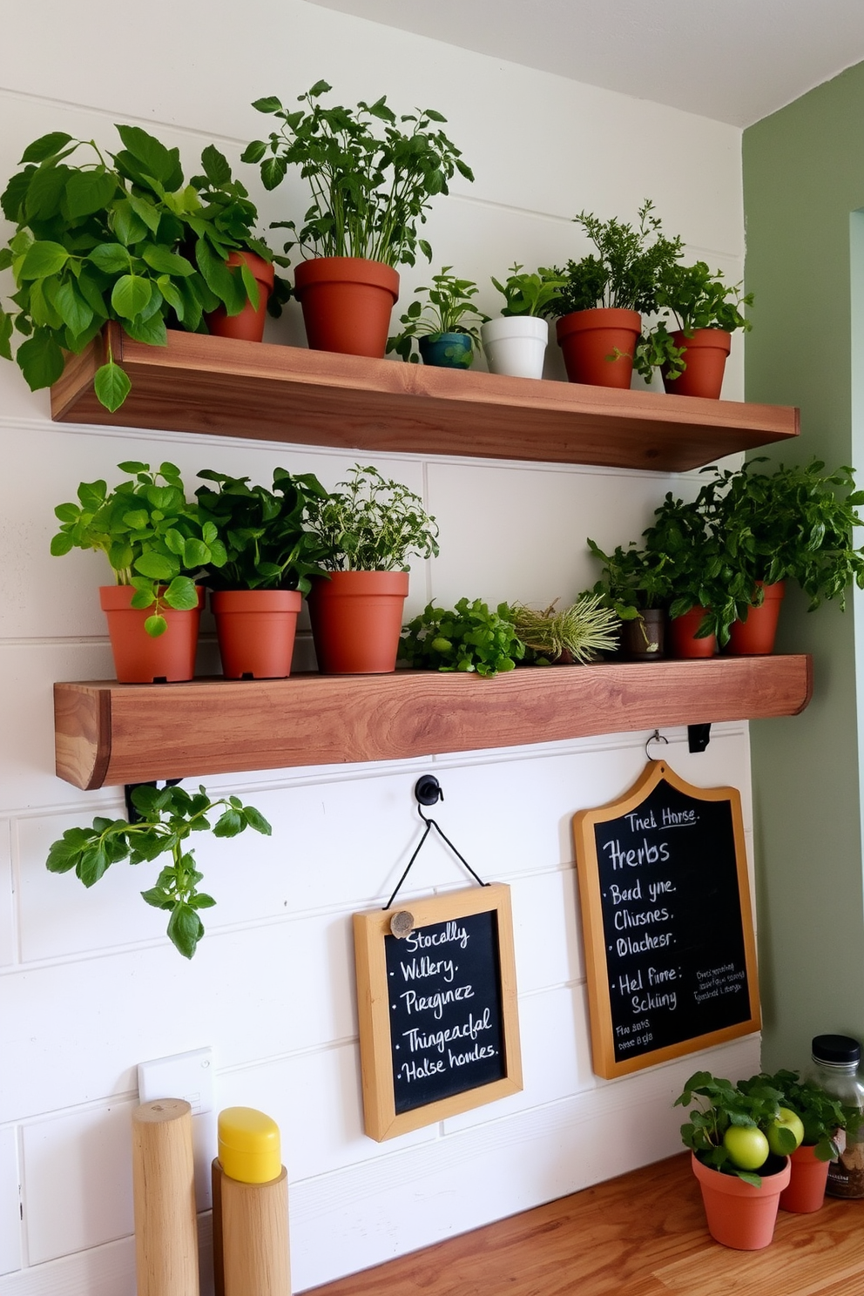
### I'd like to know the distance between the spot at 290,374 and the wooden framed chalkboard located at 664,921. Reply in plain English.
Between the spot at 290,374 and the wooden framed chalkboard located at 664,921, the distance is 3.2 ft.

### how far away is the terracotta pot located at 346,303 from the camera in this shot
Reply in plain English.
The z-distance from the camera to the terracotta pot located at 346,303 is 5.4 ft.

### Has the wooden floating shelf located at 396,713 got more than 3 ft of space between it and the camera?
yes

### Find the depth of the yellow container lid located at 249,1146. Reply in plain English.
The yellow container lid located at 249,1146 sits 5.3 ft from the camera.

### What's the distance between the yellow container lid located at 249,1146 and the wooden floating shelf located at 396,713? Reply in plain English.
The real-world distance between the yellow container lid located at 249,1146 and the wooden floating shelf located at 396,713 is approximately 1.7 ft.

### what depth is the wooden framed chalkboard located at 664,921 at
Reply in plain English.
From where the picture was taken, the wooden framed chalkboard located at 664,921 is about 6.8 ft away.

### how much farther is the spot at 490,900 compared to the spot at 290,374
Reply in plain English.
The spot at 490,900 sits deeper in the scene than the spot at 290,374, by 1.1 ft.

